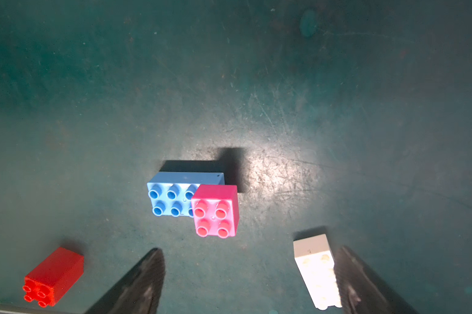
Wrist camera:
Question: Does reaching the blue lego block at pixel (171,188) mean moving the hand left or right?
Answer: left

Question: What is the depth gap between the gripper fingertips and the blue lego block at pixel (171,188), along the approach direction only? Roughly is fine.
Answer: around 78 millimeters

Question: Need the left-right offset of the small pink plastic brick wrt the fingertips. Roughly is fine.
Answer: 22 millimeters left

